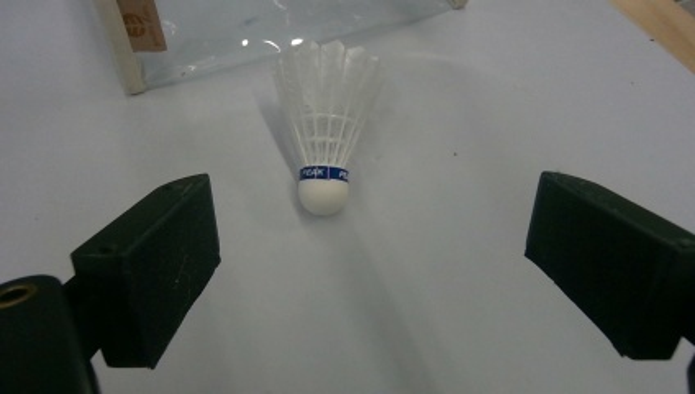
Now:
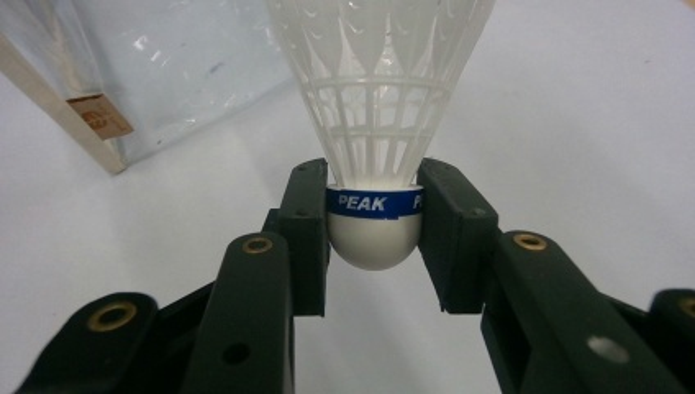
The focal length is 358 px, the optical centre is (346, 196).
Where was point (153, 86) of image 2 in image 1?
[184, 25]
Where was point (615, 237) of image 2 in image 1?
hidden
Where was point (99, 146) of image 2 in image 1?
[128, 57]
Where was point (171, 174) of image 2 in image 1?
[190, 104]
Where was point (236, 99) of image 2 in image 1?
[266, 50]
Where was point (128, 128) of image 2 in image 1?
[162, 45]
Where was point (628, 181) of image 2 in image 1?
[612, 174]
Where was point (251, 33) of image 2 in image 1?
[287, 0]
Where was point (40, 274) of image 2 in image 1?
[28, 176]
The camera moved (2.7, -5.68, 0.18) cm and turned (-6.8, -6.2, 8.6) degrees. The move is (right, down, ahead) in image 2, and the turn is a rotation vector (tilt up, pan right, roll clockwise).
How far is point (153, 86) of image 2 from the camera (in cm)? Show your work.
Match in image 1: (184, 25)
Lens distortion: small
Without the rotation = (184, 25) rotated by (6.8, 6.2, -8.6) degrees = (194, 4)
Shift in y = 4 - 86 = -82 px
Pixels from centre = 4 - 196 = -192 px
Depth = (focal length * move down - pixels from centre * move ahead) / shift = (358 * (-5.68) - (-192) * 0.18) / (-82) = (-2033.44 - (-34.56)) / (-82) = -1998.88 / (-82) = 24.4 cm
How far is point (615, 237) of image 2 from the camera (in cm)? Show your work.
Match in image 1: hidden, so can't triangulate
Estimated depth ≈ 18.7 cm
